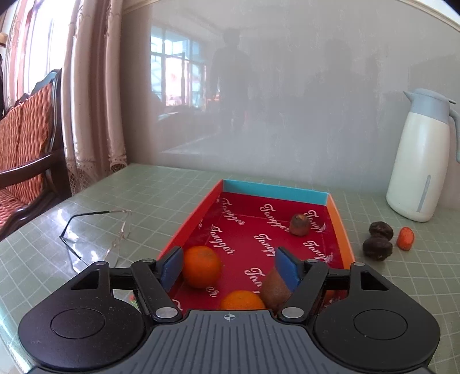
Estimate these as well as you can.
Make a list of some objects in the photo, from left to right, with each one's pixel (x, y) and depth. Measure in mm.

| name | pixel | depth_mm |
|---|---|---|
| eyeglasses | [87, 242] | 253 |
| beige curtain | [94, 143] | 533 |
| orange fruit | [202, 268] | 182 |
| orange fruit | [238, 300] | 155 |
| red tray | [244, 223] | 313 |
| dark brown walnut | [274, 293] | 158 |
| dark brown walnut | [299, 225] | 280 |
| dark brown walnut | [379, 248] | 218 |
| dark brown walnut | [382, 228] | 249 |
| orange fruit | [405, 239] | 240 |

